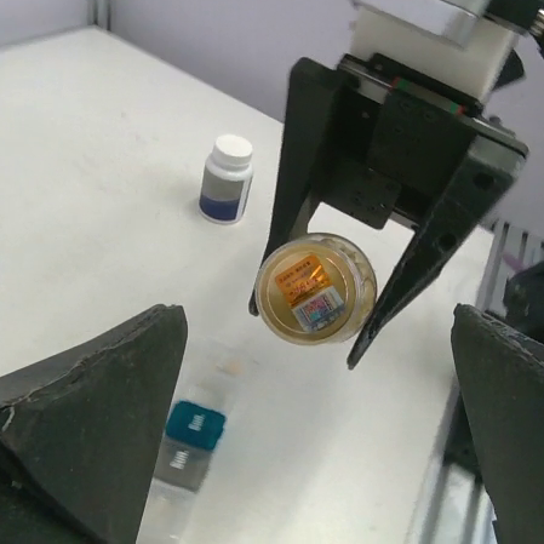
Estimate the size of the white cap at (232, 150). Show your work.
Actual size ≈ 3.8 cm
Edges: (213, 150), (252, 150)
Size in pixels = 252 − 213 = 39 px
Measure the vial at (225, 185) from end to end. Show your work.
Actual size ≈ 9.4 cm
Edges: (217, 222), (236, 136)
Size in pixels = √((236 − 217)² + (222 − 136)²) = 88 px
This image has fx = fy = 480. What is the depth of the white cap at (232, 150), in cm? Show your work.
Distance = focal length × actual size / size in pixels = 480 × 3.8 / 39 = 46.8 cm
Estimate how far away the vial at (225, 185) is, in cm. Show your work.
Distance = focal length × actual size / size in pixels = 480 × 9.4 / 88 = 51.3 cm
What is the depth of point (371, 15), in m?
0.184
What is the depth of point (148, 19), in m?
0.755
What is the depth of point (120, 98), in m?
0.627
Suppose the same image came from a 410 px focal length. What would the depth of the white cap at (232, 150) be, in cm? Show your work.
Distance = focal length × actual size / size in pixels = 410 × 3.8 / 39 = 39.9 cm
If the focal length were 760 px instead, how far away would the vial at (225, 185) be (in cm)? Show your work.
Distance = focal length × actual size / size in pixels = 760 × 9.4 / 88 = 81.2 cm
